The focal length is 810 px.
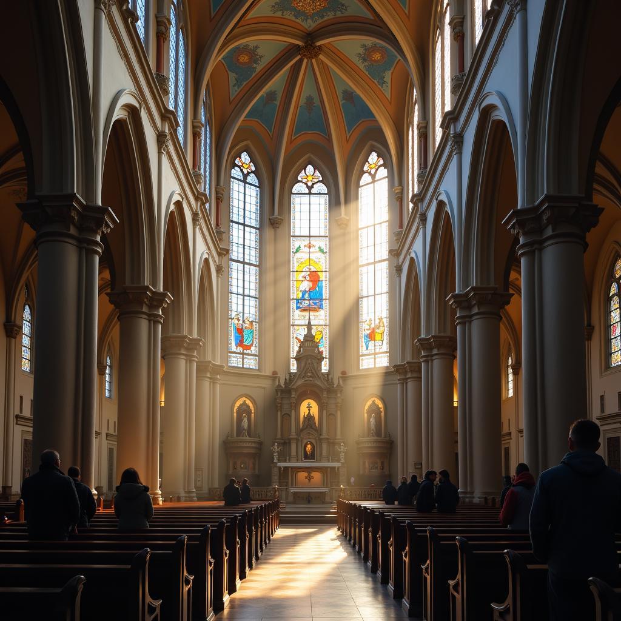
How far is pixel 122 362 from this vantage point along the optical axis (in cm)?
1955

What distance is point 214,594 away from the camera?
9758mm

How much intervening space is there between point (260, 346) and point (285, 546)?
19948 mm

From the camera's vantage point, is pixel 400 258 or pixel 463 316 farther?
pixel 400 258

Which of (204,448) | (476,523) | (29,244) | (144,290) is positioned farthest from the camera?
(204,448)

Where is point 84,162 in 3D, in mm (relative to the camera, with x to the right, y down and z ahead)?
(-3925, -2566, 14125)

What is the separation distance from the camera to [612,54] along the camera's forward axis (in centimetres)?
1309

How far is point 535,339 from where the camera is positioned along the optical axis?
13.8 m

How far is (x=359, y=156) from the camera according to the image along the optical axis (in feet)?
128

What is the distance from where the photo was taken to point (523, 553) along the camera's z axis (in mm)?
6840

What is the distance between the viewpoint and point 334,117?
125 feet

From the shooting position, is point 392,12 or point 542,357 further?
point 392,12

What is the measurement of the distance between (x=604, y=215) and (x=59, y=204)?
17.3 m

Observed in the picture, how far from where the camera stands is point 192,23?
1093 inches

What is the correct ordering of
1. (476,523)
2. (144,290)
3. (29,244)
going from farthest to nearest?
(29,244), (144,290), (476,523)

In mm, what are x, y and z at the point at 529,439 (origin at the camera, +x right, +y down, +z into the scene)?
(3683, 2165, 13656)

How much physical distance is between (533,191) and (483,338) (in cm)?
590

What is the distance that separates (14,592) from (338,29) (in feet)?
102

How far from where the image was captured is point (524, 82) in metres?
14.5

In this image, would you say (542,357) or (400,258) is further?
(400,258)

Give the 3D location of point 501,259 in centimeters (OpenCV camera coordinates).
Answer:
(463, -124, 1973)

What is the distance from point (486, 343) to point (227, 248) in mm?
17859

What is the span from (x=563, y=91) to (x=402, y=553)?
7958 mm
